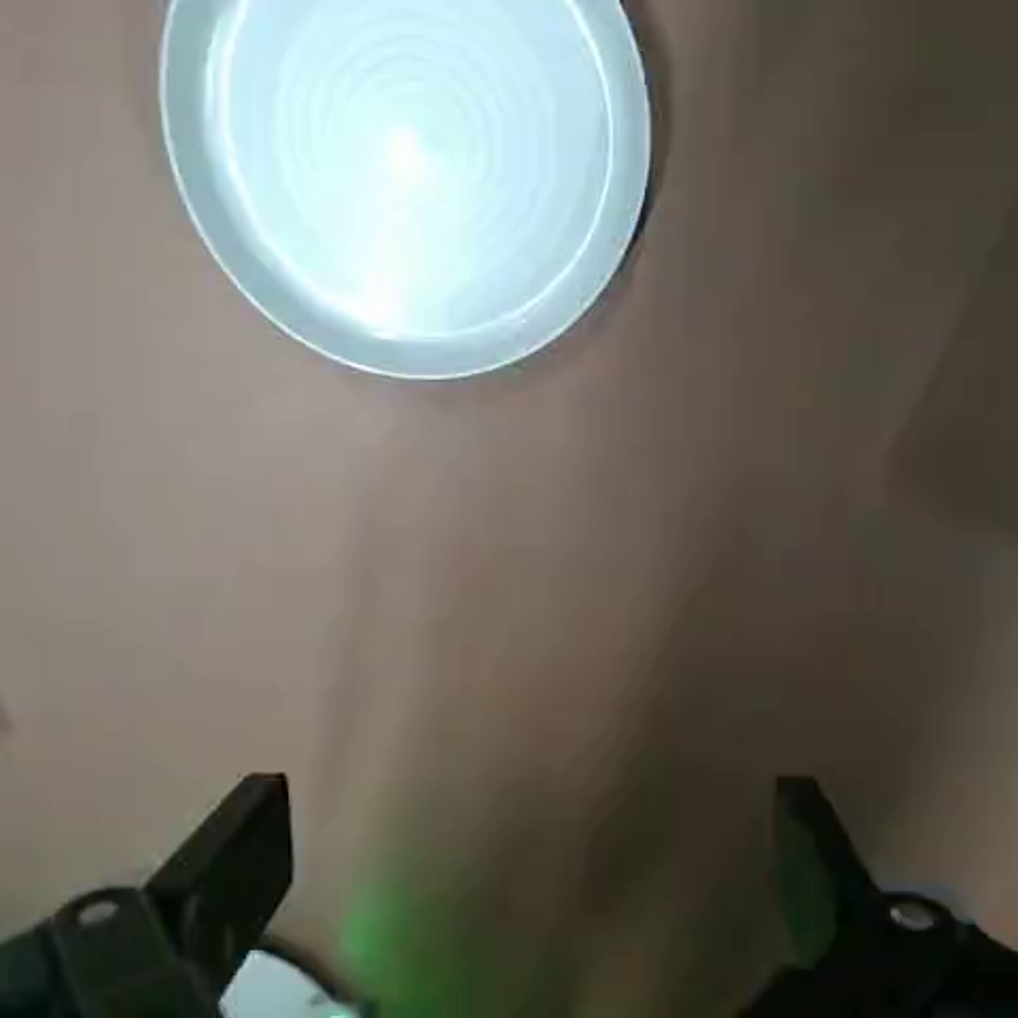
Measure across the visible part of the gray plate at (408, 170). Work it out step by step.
True size ≈ 18.3 cm
Edge pixels: (179, 189), (647, 189)
Size in the image = 647 − 179 = 468 px
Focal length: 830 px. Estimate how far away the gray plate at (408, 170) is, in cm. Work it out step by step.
Depth = focal length × true size ÷ size in the image = 830 × 18.3 ÷ 468 = 32.5 cm
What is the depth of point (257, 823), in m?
0.127
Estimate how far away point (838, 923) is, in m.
0.103
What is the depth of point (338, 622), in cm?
44.2
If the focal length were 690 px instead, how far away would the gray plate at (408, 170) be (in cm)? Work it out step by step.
Depth = focal length × true size ÷ size in the image = 690 × 18.3 ÷ 468 = 27.0 cm
